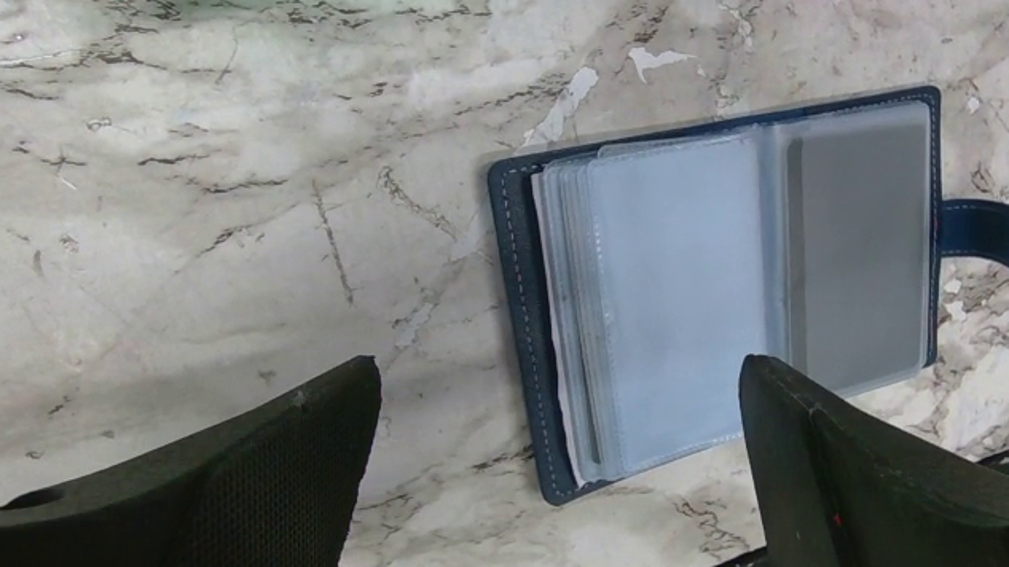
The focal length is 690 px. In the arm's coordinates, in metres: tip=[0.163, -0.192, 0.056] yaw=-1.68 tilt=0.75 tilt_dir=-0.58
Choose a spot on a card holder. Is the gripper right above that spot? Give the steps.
Card holder: at (692, 258)
Going straight down, the gripper lands at: (498, 315)
Offset right in the image ~ 0.055 m
Offset up in the image ~ 0.014 m
Image right, in the arm's axes = (cos(yaw), sin(yaw)) = (cos(-1.68), sin(-1.68)) = (-0.109, -0.994)
Image up, in the arm's axes = (-sin(yaw), cos(yaw)) = (0.994, -0.109)
Move = offset right * image right + offset up * image up = 0.055 * (-0.109, -0.994) + 0.014 * (0.994, -0.109) = (0.008, -0.056) m
New position = tip + move = (0.163, -0.192) + (0.008, -0.056) = (0.171, -0.248) m
Distance to move = sqrt(0.008**2 + (-0.056)**2) = 0.057 m
Lined up (within 0.02 m)? 0.057 >= 0.02, so no
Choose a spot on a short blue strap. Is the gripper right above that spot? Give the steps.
Short blue strap: at (992, 231)
Going straight down, the gripper lands at: (498, 315)
Offset right in the image ~ 0.169 m
Offset up in the image ~ 0.017 m
Image right, in the arm's axes = (cos(yaw), sin(yaw)) = (cos(-1.68), sin(-1.68)) = (-0.109, -0.994)
Image up, in the arm's axes = (-sin(yaw), cos(yaw)) = (0.994, -0.109)
Move = offset right * image right + offset up * image up = 0.169 * (-0.109, -0.994) + 0.017 * (0.994, -0.109) = (-0.002, -0.170) m
New position = tip + move = (0.163, -0.192) + (-0.002, -0.170) = (0.161, -0.362) m
Distance to move = sqrt((-0.002)**2 + (-0.170)**2) = 0.170 m
Lined up (within 0.02 m)? 0.170 >= 0.02, so no
